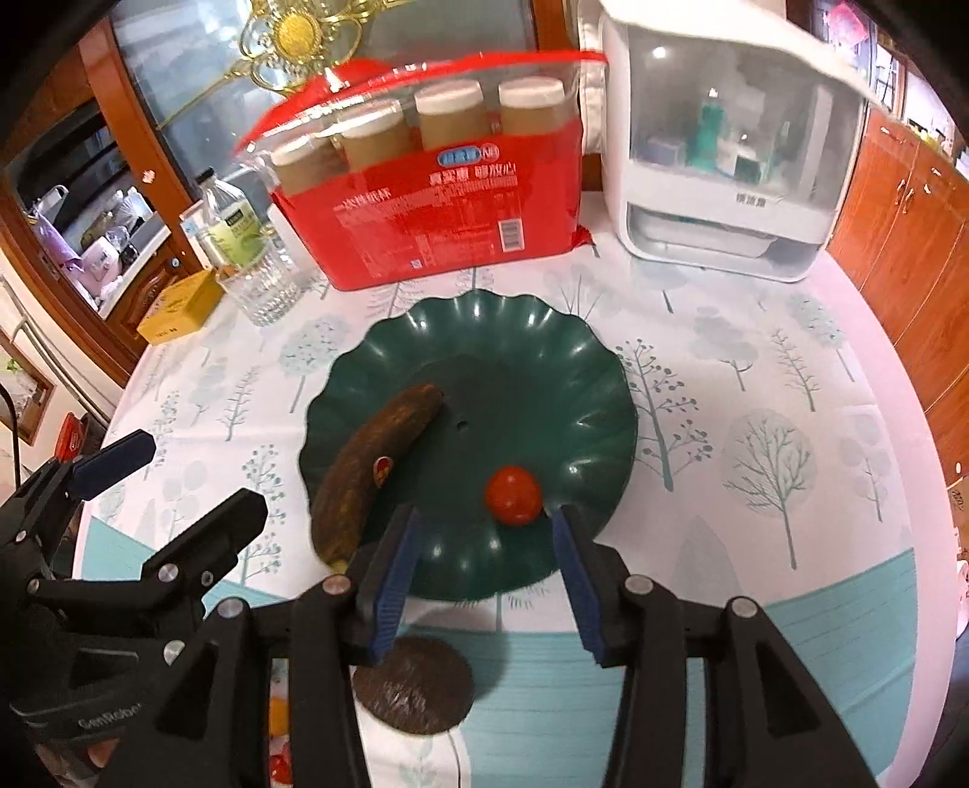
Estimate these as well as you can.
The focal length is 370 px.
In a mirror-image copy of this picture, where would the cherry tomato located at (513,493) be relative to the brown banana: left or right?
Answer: Left.
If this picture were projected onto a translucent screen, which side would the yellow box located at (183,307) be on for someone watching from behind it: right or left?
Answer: Right.
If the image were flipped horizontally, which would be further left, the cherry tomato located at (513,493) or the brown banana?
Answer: The cherry tomato.
